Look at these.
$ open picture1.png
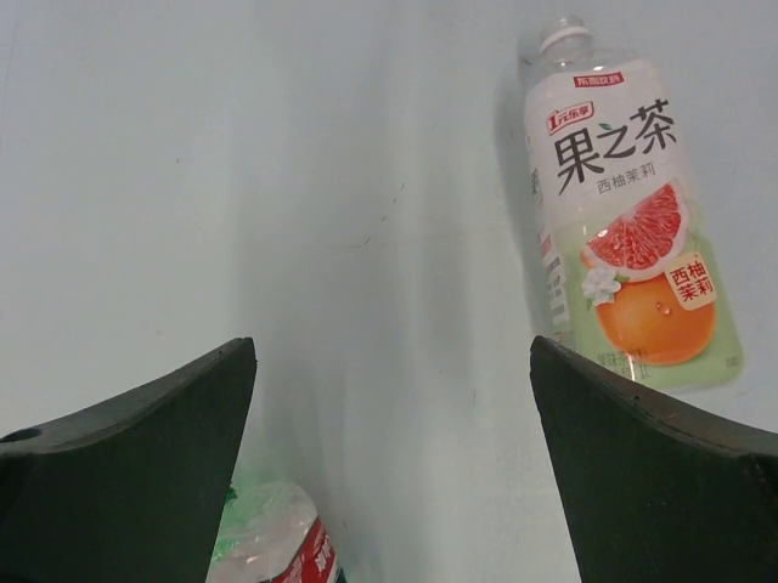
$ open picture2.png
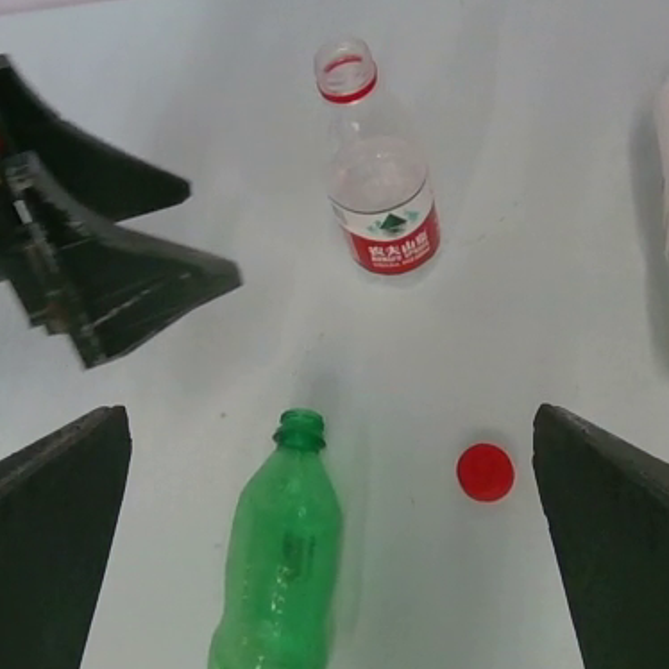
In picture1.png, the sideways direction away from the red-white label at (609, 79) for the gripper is left.
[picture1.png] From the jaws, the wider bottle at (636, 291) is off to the right as seen in the photo.
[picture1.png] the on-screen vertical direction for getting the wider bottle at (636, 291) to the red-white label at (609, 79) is up
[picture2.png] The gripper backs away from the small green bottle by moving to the right.
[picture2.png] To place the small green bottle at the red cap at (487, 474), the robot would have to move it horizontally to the right in the image.
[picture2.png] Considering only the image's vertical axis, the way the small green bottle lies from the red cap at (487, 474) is down.
